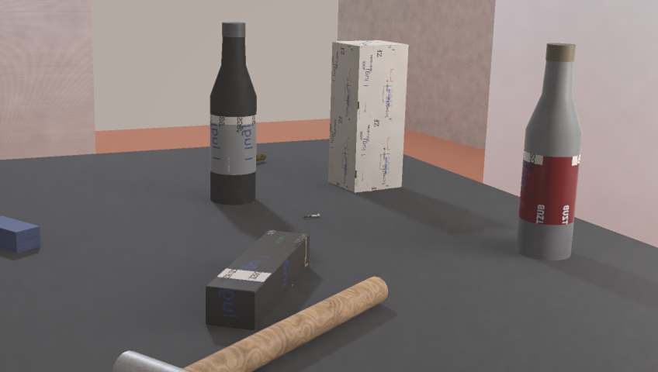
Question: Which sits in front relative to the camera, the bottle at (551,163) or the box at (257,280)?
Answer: The box

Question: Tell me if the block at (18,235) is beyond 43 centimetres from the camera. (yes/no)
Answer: Yes

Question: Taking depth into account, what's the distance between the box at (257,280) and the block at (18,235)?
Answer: ~31.4 centimetres

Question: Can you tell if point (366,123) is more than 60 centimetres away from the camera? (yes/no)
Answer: Yes

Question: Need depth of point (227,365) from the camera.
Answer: ~67.1 centimetres

